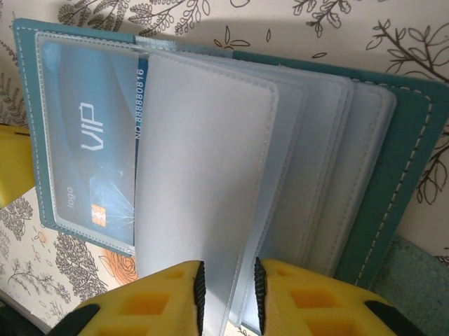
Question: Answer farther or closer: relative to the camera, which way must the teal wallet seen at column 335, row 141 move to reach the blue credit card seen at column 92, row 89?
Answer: farther

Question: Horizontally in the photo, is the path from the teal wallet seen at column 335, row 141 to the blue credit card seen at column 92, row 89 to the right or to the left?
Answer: left

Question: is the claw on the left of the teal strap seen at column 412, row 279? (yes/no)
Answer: yes

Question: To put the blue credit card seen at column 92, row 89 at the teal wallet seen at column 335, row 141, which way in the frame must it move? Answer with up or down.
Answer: down

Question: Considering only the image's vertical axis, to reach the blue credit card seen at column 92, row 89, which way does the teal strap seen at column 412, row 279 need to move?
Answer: up

